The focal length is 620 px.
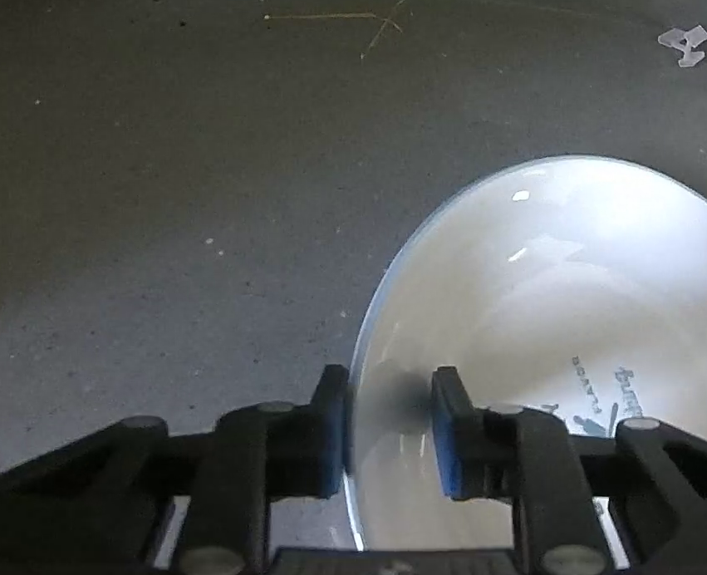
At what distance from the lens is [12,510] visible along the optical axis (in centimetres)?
6.6

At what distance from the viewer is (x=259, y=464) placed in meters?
0.09

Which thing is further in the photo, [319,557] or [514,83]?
[514,83]

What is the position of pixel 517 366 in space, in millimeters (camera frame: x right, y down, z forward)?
(49, 24, 180)

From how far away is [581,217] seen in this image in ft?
0.60

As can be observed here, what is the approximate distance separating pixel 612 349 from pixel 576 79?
0.12m

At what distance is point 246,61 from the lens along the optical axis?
0.20m

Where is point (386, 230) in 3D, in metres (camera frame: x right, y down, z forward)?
(0.010, -0.018, 0.195)

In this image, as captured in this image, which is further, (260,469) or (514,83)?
(514,83)

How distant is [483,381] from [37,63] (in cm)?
18.1

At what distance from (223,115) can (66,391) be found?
3.95 inches

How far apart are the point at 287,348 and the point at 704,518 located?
0.13m

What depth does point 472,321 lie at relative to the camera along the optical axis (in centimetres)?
17.8

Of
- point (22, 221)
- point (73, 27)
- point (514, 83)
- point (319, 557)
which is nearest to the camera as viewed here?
point (319, 557)

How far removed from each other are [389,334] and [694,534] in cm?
9.8

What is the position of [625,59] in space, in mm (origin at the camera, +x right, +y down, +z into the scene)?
(127, -105, 255)

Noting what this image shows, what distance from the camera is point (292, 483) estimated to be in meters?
0.10

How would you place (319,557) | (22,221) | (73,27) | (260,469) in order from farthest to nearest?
1. (73,27)
2. (22,221)
3. (260,469)
4. (319,557)

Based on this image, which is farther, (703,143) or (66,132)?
(703,143)

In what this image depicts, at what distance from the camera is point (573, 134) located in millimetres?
229

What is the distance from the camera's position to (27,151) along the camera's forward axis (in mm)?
174

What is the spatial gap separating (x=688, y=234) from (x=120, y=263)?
180mm

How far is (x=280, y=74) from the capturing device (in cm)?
20.5
